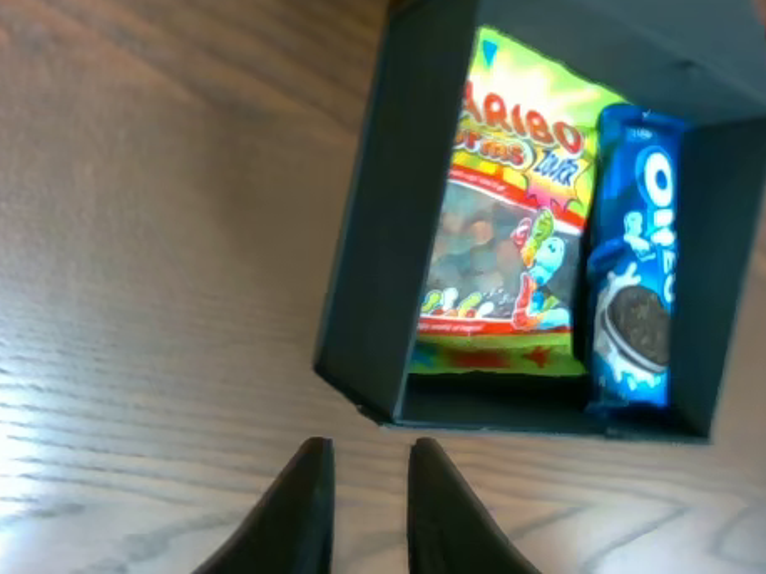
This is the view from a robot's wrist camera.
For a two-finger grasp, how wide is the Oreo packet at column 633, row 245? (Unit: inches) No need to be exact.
2
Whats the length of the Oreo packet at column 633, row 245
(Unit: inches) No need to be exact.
6
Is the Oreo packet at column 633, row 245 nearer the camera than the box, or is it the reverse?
box
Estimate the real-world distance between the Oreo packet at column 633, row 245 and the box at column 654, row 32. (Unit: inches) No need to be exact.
4
